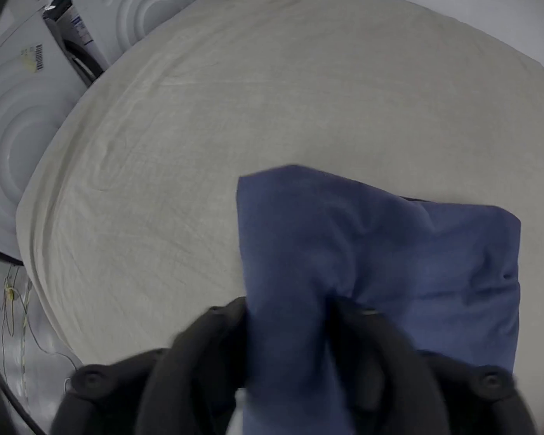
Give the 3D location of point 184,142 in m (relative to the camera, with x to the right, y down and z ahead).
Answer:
(-0.102, -0.085, 0.231)

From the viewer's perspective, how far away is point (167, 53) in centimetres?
33.8

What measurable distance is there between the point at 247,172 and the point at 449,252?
18.9 centimetres

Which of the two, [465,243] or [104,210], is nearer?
[465,243]

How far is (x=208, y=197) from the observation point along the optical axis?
20.1 centimetres

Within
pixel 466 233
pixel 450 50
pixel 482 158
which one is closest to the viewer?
pixel 466 233

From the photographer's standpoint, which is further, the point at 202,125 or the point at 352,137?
the point at 202,125

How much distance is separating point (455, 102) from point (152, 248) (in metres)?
0.410

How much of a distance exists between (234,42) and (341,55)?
19.2 cm

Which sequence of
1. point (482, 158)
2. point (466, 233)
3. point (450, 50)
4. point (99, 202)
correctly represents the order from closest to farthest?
1. point (466, 233)
2. point (482, 158)
3. point (99, 202)
4. point (450, 50)

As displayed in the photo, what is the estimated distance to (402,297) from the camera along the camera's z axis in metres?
0.136

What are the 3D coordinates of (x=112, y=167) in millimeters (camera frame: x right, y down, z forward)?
(-215, -62, 241)

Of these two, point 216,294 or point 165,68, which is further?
point 165,68

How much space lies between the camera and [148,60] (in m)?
0.345

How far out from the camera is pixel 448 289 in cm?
13.2

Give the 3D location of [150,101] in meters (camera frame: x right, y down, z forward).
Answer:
(-0.193, -0.173, 0.277)

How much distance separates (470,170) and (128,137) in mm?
433

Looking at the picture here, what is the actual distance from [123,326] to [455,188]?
0.354 metres

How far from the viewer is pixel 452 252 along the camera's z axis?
0.132 m

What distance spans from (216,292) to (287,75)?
266mm

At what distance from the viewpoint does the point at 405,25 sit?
0.974 feet

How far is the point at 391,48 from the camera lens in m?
0.255

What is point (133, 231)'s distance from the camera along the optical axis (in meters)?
0.202
